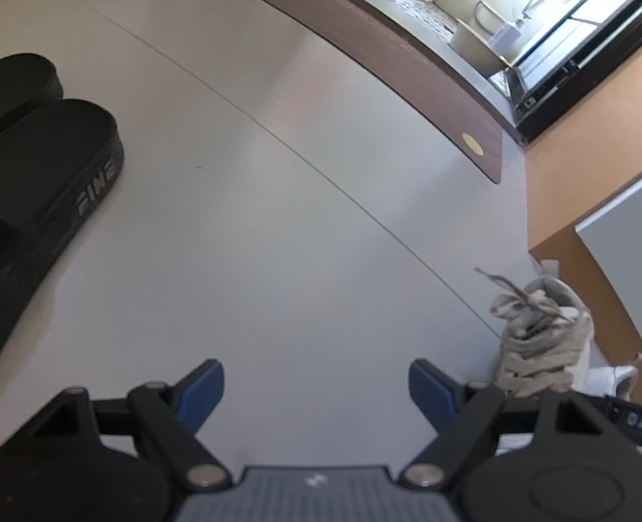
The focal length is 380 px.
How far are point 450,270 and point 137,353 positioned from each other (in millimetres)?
329

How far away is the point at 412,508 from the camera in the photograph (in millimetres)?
50

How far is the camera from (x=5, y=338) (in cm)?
15.2

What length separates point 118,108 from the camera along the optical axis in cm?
28.2

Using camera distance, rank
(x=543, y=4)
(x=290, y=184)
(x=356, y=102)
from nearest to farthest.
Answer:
(x=290, y=184)
(x=356, y=102)
(x=543, y=4)

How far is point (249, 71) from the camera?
405 mm

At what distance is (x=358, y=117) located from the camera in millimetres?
468

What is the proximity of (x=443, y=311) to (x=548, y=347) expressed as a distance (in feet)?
0.403

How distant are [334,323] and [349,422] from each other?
7.7cm

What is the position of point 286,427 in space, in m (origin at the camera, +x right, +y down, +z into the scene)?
(-0.022, 0.109, 0.225)

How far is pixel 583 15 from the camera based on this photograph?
851 millimetres

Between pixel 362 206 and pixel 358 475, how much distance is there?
0.331 metres

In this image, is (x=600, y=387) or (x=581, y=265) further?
(x=581, y=265)

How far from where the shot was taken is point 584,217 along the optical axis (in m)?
0.465

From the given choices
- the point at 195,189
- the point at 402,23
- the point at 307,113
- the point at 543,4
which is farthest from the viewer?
the point at 543,4

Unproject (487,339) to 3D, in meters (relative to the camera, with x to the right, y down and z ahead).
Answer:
(0.185, 0.086, 0.377)

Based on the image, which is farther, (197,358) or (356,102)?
(356,102)

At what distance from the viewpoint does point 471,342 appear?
1.181ft

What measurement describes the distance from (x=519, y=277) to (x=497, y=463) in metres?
0.498

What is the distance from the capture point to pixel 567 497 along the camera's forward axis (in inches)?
1.78

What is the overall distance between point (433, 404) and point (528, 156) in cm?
90.9

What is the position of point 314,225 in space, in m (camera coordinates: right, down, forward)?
(-0.005, -0.031, 0.328)

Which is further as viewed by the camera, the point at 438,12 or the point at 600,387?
the point at 438,12
